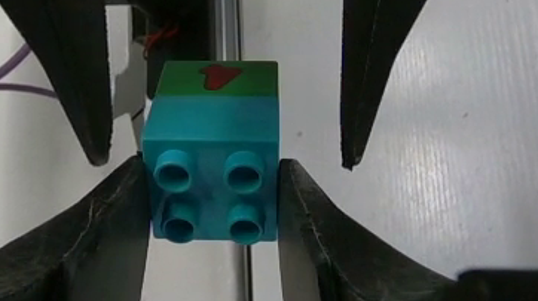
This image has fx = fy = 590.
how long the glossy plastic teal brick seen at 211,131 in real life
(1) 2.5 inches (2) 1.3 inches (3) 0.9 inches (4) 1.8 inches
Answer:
4
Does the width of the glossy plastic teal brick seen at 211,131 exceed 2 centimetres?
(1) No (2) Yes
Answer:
2
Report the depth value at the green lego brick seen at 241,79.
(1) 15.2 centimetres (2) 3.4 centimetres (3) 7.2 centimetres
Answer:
1
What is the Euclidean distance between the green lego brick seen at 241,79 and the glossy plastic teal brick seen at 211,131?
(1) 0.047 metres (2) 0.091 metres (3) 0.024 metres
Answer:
3
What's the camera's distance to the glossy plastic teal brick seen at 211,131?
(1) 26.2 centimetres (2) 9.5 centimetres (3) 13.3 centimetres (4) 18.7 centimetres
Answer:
3
